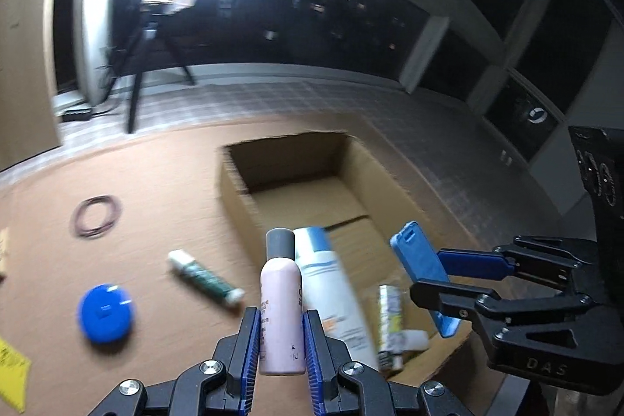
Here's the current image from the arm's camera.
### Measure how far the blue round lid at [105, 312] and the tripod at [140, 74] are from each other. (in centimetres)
31.6 centimetres

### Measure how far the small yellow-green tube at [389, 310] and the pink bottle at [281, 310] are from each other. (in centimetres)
16.2 centimetres

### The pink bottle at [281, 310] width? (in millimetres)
18 millimetres

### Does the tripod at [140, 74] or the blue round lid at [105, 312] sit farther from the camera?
the tripod

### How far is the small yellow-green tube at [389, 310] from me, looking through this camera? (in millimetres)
233 millimetres

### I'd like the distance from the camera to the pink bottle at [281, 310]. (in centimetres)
11.1 centimetres

